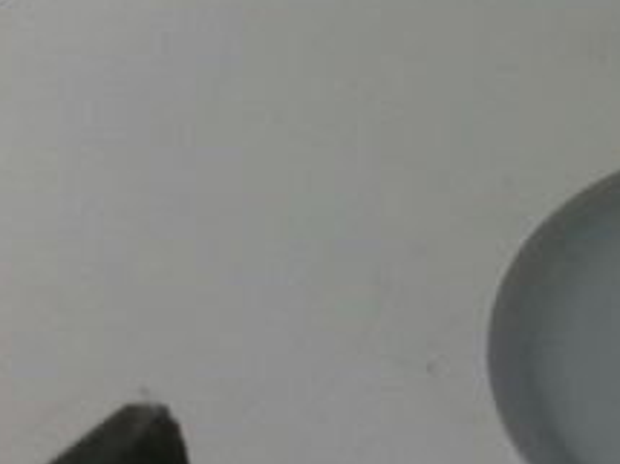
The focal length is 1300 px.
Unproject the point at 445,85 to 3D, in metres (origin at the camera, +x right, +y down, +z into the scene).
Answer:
(0.066, -0.073, 0.643)

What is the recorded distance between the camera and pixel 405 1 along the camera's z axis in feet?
2.251

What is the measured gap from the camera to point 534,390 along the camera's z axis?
20.63 inches

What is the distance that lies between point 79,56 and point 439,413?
313 mm

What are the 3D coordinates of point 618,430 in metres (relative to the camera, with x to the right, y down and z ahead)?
(0.120, 0.078, 0.505)

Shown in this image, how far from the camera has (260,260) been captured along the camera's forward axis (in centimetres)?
61.0

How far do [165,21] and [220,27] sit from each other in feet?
0.110

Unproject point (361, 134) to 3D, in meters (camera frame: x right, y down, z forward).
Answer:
(0.025, -0.048, 0.639)

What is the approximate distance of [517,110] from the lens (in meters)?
0.620

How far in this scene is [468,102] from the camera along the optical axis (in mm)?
632

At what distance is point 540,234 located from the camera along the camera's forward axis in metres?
0.548

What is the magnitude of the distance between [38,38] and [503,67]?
0.878 ft

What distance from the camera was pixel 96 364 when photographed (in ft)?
1.979

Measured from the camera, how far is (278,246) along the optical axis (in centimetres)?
61.2

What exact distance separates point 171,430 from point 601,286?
1.478 feet

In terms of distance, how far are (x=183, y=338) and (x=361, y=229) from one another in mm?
92

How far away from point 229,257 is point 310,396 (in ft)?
0.289

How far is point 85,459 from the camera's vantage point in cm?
10.7
